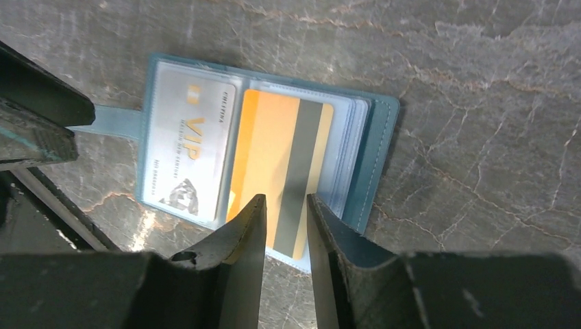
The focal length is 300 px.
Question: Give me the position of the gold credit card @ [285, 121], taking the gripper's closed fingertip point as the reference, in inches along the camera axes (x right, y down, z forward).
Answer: 0.0, -1.6, 0.4

